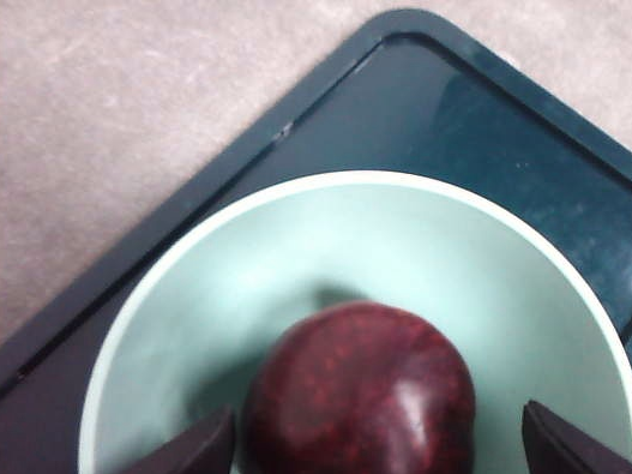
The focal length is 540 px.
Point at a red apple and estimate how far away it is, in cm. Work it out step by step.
Pixel: (360, 407)
Opposite edges: (242, 424), (471, 429)
Span in the image = √((471 − 242)² + (429 − 424)²) = 229 px
Real span ≈ 5.3 cm
Depth = focal length × real span ÷ span in the image = 540 × 5.3 ÷ 229 = 12.5 cm
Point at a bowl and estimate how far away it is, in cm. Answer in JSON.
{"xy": [417, 245], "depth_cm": 15.7}
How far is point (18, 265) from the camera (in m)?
0.180
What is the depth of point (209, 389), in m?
0.153
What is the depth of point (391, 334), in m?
0.126
